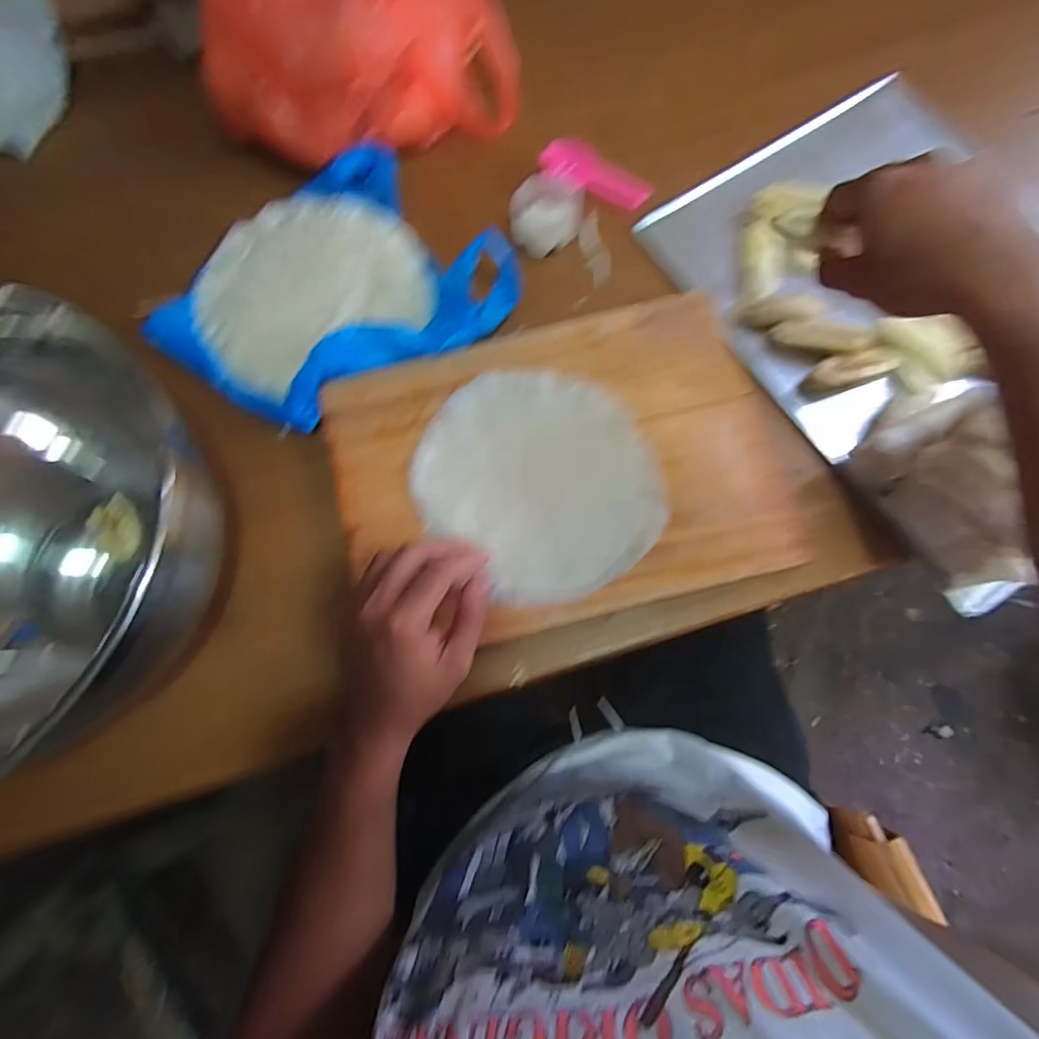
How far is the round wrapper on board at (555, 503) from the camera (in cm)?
41.8
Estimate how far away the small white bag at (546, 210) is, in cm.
47.6
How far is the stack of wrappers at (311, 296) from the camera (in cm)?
47.7
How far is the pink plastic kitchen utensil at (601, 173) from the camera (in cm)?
49.6
